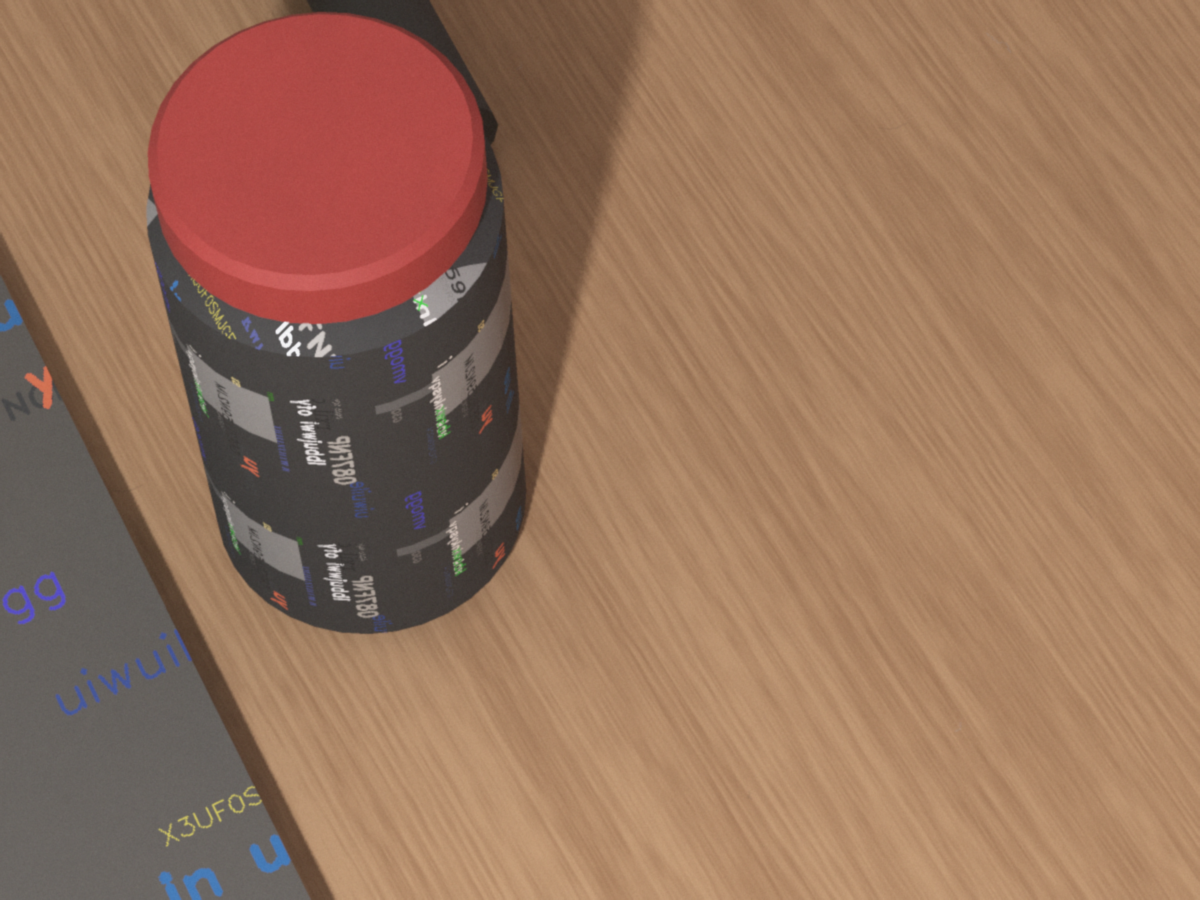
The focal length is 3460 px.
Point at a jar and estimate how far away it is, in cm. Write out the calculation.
Position in the image: (342, 317)
Edges: (179, 362), (509, 282)
Size in the image = √((509 - 179)² + (362 - 282)²) = 340 px
Physical size ≈ 6.4 cm
Depth = focal length · physical size / size in the image = 3460 · 6.4 / 340 = 65.1 cm
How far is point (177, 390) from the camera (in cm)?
75.1
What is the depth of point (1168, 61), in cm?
78.9
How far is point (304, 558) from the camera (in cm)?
68.8
